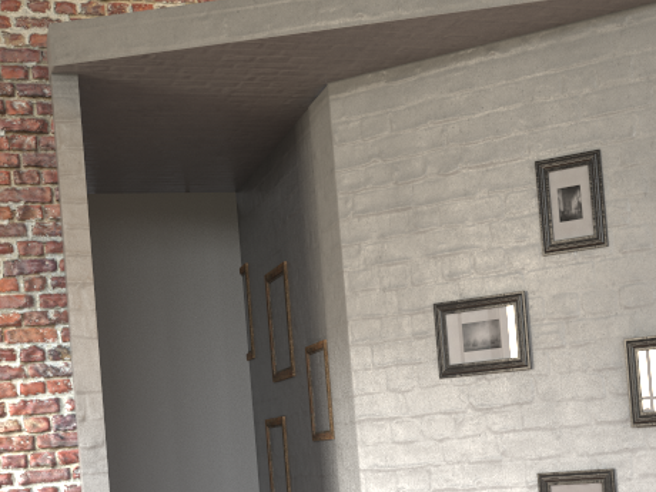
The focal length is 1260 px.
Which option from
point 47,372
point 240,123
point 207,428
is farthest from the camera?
point 207,428

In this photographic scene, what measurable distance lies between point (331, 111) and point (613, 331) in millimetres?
1639

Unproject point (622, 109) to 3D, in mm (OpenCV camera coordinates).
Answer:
(1137, -530, 4897)

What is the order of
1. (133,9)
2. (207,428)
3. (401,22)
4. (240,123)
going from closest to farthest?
(401,22) → (133,9) → (240,123) → (207,428)

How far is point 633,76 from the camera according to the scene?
4884mm

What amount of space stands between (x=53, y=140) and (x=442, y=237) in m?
1.65

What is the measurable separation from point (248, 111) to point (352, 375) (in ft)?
4.64

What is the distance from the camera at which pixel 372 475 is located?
212 inches

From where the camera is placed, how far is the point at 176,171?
23.8 ft

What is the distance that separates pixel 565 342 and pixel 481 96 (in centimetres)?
108

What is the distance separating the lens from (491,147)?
5.20 metres

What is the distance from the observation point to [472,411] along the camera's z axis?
5.14 meters

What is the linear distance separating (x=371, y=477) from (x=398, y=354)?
21.4 inches

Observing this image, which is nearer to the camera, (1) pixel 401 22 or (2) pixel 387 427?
(1) pixel 401 22

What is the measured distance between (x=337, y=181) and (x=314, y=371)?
107cm

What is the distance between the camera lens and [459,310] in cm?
520

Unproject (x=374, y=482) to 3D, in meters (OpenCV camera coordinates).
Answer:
(0.19, 1.01, 5.37)

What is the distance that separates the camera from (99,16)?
5.58 meters

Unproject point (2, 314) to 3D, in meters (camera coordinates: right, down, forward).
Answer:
(-1.31, 0.28, 5.26)

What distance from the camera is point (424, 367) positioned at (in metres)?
5.28

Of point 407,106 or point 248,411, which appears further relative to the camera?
point 248,411

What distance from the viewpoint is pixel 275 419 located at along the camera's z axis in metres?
7.02

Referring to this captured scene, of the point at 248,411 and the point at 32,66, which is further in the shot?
the point at 248,411
